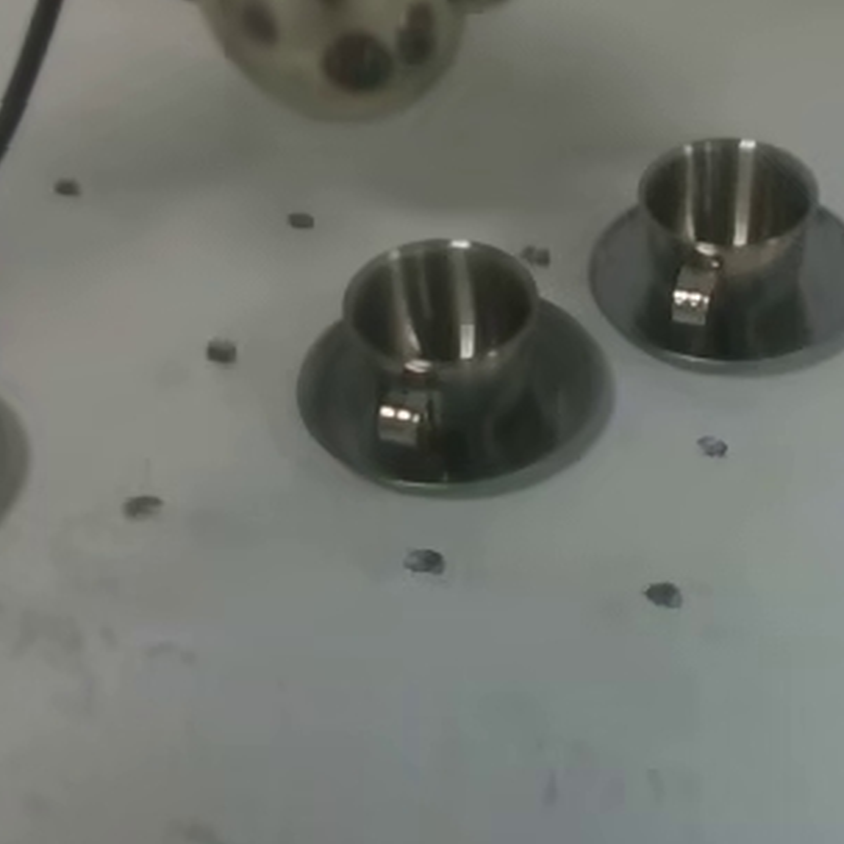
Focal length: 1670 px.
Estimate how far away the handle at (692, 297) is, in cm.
52.5
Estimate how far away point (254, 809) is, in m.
0.425
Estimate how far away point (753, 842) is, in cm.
41.9
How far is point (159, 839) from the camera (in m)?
0.420
